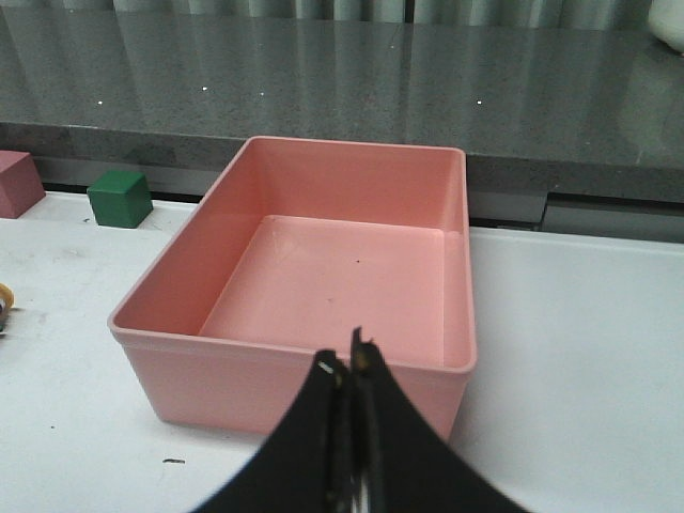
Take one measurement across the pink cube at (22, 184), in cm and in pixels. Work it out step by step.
Actual size ≈ 7.5 cm
Endpoints: (22, 152), (22, 213)
Size in the image = 213 − 152 = 61 px
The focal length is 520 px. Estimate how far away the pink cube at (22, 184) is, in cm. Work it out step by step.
Depth = focal length × actual size / size in the image = 520 × 7.5 / 61 = 63.9 cm
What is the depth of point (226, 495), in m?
0.07
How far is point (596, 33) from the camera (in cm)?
100.7
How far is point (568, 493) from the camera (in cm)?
35.7
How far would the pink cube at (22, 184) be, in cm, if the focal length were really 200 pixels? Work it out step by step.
Depth = focal length × actual size / size in the image = 200 × 7.5 / 61 = 24.6 cm
